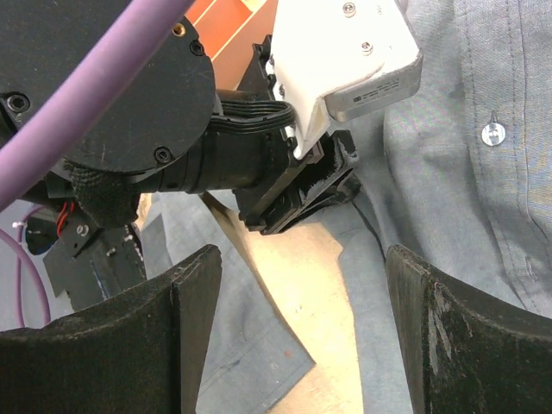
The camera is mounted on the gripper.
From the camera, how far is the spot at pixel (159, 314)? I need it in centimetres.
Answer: 9.1 cm.
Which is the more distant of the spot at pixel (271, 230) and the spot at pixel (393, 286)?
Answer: The spot at pixel (271, 230).
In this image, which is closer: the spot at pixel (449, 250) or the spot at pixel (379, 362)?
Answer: The spot at pixel (449, 250).
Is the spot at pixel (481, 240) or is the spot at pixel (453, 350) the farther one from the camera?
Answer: The spot at pixel (481, 240).
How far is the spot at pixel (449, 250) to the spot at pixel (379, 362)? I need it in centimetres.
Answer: 10.2 cm.
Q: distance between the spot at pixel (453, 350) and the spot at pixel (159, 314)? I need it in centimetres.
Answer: 6.8 cm.
